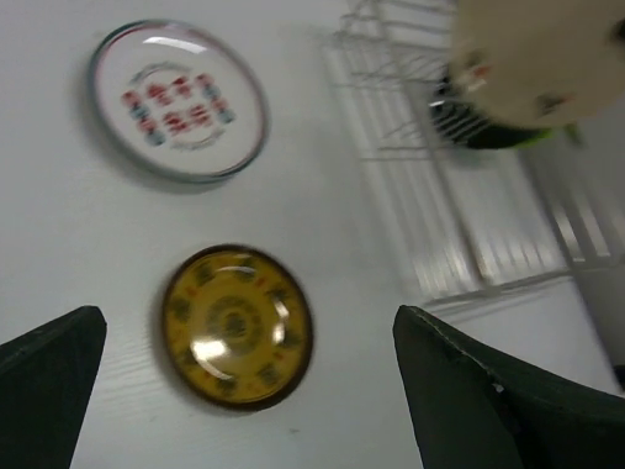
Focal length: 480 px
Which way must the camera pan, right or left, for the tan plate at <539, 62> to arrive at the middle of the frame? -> right
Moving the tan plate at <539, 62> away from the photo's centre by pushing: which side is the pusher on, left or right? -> left
